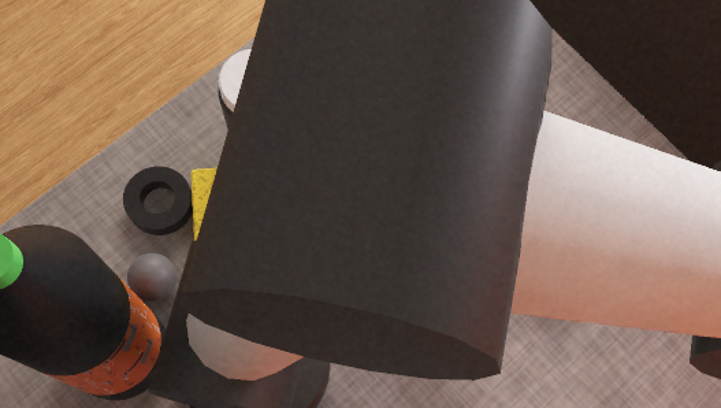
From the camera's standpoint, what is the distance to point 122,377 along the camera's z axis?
2.259 ft

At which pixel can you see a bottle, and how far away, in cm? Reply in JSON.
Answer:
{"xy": [58, 310], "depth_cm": 53.5}

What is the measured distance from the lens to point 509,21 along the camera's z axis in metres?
0.256

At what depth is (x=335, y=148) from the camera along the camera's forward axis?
23.1 cm

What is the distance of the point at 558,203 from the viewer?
27.8 cm

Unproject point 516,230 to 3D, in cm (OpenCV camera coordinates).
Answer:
(4.6, 0.8, 25.3)

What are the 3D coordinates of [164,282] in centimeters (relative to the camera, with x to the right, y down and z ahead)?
(-17.2, 6.9, 76.9)

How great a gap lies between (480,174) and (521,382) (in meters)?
0.581

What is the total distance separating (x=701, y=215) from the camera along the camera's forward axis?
0.329 meters

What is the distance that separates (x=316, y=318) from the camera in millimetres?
239

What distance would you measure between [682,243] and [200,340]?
1.009 ft

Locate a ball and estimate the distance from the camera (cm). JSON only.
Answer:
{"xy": [152, 277], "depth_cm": 76.3}

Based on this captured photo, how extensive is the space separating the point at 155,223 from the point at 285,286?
1.989ft

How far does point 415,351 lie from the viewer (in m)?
0.255

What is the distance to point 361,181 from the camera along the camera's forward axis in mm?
228
